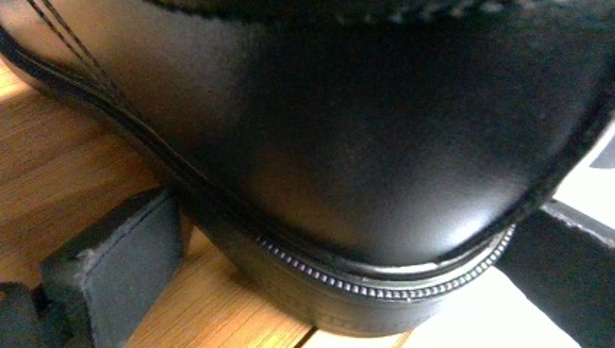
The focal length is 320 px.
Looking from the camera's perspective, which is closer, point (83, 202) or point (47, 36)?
point (47, 36)

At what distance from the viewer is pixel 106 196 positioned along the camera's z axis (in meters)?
0.112

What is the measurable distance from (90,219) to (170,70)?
83mm

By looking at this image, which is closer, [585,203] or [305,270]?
[305,270]

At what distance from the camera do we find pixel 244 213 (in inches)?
2.68

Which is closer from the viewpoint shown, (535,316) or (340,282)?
(340,282)

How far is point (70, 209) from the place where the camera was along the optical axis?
108 millimetres

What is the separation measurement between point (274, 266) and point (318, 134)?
3.5 cm

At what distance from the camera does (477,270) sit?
69mm

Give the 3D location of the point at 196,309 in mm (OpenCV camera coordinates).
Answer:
(-34, 41, 95)

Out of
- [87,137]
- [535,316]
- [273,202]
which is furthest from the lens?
[87,137]

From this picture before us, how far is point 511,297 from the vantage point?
0.318 ft

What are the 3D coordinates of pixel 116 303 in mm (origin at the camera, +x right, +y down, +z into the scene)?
(-38, 26, 63)

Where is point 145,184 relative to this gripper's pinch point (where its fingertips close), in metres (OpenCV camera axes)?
(-0.069, -0.004, 0.002)

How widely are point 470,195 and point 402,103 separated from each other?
2.4 centimetres

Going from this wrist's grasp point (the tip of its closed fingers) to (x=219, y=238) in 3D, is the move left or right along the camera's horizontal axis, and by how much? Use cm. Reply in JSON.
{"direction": "left", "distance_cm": 3.1}

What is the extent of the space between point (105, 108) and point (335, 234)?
76 millimetres

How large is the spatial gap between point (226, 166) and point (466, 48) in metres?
0.044

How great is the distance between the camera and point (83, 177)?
11.5cm

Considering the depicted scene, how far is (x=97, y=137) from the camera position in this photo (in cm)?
12.5

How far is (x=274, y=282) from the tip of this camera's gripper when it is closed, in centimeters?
4.7

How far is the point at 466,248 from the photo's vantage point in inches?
2.59

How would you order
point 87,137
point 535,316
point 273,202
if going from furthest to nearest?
point 87,137 → point 535,316 → point 273,202

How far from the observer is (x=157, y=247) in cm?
7.7

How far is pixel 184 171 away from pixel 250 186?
23mm

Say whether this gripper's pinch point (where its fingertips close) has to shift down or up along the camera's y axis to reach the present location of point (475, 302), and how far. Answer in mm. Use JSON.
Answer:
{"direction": "down", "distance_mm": 35}

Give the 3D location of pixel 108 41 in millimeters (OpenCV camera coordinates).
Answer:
(-38, -25, 59)
